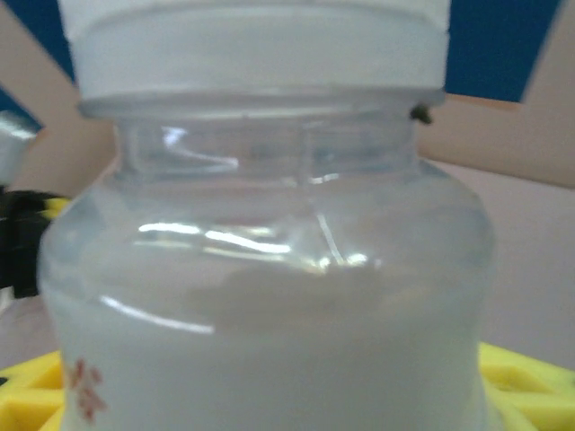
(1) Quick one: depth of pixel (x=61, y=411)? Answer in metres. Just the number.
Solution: 0.055
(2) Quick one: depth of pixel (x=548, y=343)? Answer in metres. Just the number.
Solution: 0.429
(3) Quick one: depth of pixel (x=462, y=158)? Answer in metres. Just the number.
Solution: 0.604
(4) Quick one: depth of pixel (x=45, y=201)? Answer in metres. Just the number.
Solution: 0.284
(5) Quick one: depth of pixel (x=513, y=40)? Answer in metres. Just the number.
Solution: 0.426
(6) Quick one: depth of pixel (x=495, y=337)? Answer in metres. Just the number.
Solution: 0.446
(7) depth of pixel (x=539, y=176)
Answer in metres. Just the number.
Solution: 0.557
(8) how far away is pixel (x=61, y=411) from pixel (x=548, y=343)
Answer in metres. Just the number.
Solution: 0.532
